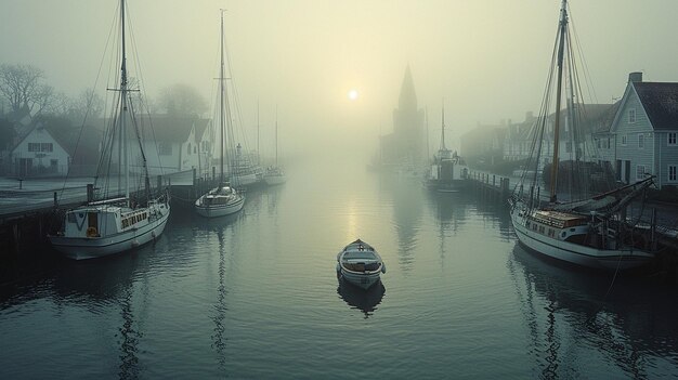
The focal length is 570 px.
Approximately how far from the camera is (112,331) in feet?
79.3

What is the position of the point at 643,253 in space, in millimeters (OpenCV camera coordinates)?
(16245, 3405, 30516)

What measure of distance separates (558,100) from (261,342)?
2963cm

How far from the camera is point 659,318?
25266mm

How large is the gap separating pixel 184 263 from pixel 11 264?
32.7ft

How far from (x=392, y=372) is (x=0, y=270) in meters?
24.9

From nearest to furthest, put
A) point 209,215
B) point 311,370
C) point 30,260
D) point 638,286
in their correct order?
point 311,370, point 638,286, point 30,260, point 209,215

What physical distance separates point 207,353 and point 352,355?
5468mm

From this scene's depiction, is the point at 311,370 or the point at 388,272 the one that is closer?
the point at 311,370

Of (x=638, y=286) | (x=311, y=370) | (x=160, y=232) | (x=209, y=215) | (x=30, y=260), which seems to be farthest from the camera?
(x=209, y=215)

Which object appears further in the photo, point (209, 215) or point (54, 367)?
point (209, 215)

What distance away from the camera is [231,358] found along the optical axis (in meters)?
21.1

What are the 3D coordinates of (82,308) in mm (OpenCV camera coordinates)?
(-12251, 5646, 27391)

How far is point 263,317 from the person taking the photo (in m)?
25.9

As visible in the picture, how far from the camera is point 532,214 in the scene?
40.4 m

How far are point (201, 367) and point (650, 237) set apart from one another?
24816 mm

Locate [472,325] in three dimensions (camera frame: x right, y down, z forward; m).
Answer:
(5.82, 5.90, 24.94)

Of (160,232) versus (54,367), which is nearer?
(54,367)

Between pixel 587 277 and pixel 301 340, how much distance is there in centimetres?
1830

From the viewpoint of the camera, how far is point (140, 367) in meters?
20.3

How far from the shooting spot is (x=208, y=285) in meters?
31.7

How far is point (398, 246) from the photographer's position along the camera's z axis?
44656 millimetres

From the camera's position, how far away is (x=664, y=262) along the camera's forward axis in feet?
99.9
